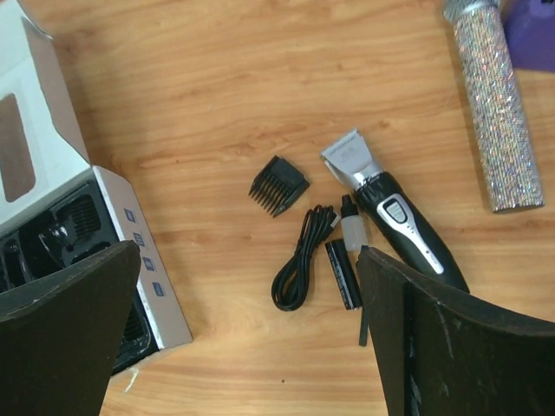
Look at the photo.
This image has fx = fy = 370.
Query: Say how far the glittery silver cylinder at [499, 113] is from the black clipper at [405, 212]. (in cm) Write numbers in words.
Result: Twelve centimetres.
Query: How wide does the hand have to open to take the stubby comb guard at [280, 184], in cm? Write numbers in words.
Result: Five centimetres.
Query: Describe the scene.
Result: A hair clipper lies on a wooden surface with a comb guard, a coiled black cable, a small bottle and a black tube nearby. An open white box with a black tray is on the left, and a glittery silver cylinder is at the upper right. Two dark gripper fingers reach in from the bottom corners.
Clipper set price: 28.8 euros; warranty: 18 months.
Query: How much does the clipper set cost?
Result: The clipper set costs 28.8 euros.
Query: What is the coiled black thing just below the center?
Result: Cable
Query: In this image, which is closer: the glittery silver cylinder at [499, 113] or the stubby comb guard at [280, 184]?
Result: The glittery silver cylinder.
